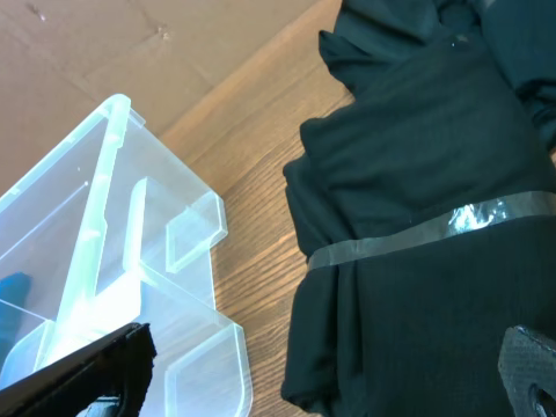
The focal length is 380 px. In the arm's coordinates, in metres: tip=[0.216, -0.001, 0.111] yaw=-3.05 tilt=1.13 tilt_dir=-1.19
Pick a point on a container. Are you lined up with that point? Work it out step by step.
Container: pixel (87, 261)
Going straight down, the gripper lands at: (438, 398)
Error right in the picture ~ -0.135 m
Error up in the picture ~ 0.057 m
Picture right, in the arm's axes = (cos(yaw), sin(yaw)) = (cos(-3.05), sin(-3.05)) = (-0.996, -0.091)
Picture up, in the arm's axes = (-sin(yaw), cos(yaw)) = (0.091, -0.996)
Move = error right * picture right + error up * picture up = -0.135 * (-0.996, -0.091) + 0.057 * (0.091, -0.996) = (0.140, -0.044) m
Target = tip + move = (0.216, -0.001) + (0.140, -0.044) = (0.356, -0.045) m
Distance to move = sqrt(0.140**2 + (-0.044)**2) = 0.147 m
Lined up (within 0.02 m)? 0.147 >= 0.02, so no
